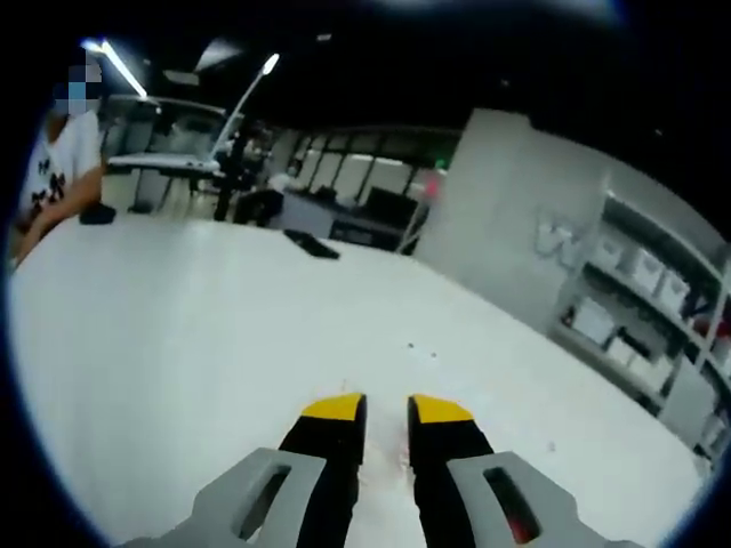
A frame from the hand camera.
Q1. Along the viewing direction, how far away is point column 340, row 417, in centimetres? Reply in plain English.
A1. Point column 340, row 417 has a depth from the camera of 8.0 centimetres.

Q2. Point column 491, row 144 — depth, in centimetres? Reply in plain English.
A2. Point column 491, row 144 sits 219.5 centimetres from the camera.

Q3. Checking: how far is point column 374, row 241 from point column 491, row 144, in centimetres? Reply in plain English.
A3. The estimated distance from point column 491, row 144 to point column 374, row 241 is 176.1 centimetres.

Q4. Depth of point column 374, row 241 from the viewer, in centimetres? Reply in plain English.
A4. From where the picture was taken, point column 374, row 241 is about 241.4 centimetres away.

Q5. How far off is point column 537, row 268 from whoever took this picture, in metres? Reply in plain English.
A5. The depth of point column 537, row 268 is 2.048 metres.

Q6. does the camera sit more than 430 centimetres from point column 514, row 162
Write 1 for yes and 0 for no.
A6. 0

